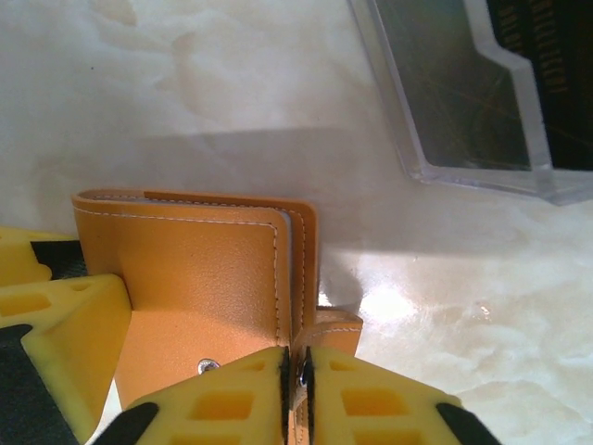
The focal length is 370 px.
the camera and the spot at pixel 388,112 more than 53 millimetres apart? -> yep
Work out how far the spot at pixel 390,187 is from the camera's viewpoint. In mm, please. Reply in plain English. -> Seen from the camera, the spot at pixel 390,187 lies at a depth of 109 millimetres.
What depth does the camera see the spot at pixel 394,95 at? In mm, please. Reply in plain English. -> Along the camera's viewing axis, the spot at pixel 394,95 is 99 millimetres out.
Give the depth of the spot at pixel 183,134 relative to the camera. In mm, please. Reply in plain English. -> Relative to the camera, the spot at pixel 183,134 sits at a depth of 113 millimetres.
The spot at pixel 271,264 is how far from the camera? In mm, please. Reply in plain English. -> The spot at pixel 271,264 sits 97 millimetres from the camera.
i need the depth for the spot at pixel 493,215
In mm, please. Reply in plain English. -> From where the picture was taken, the spot at pixel 493,215 is about 107 millimetres away.
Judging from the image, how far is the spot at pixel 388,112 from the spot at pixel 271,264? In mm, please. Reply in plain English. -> The real-world distance between the spot at pixel 388,112 and the spot at pixel 271,264 is approximately 53 millimetres.
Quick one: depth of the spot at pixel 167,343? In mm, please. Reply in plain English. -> The spot at pixel 167,343 appears at a camera distance of 115 millimetres.
